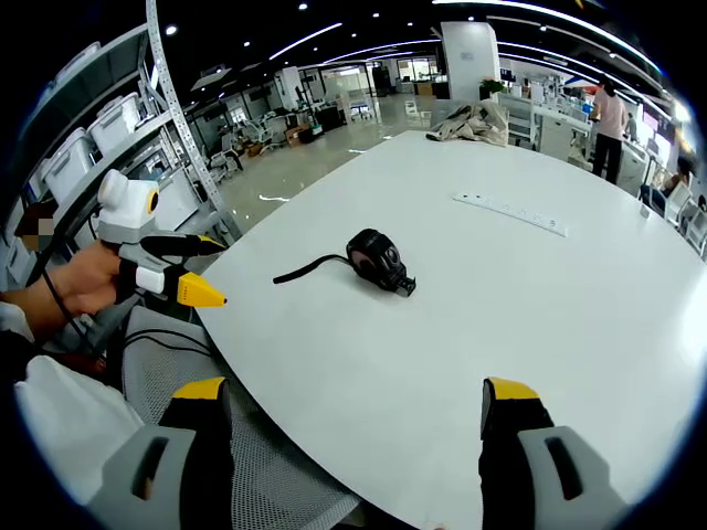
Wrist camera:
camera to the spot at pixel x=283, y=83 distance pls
401.0 cm
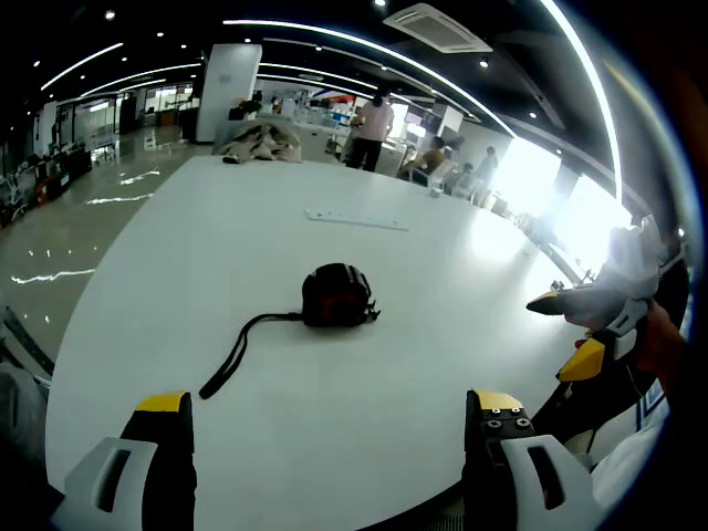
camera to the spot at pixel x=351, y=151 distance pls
276.7 cm
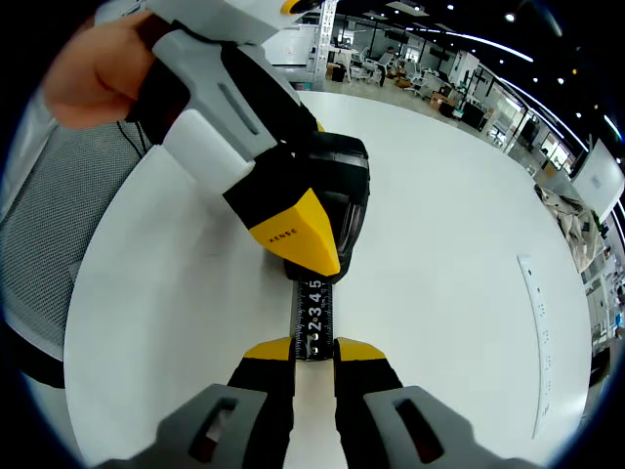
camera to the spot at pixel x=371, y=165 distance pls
24.0 cm
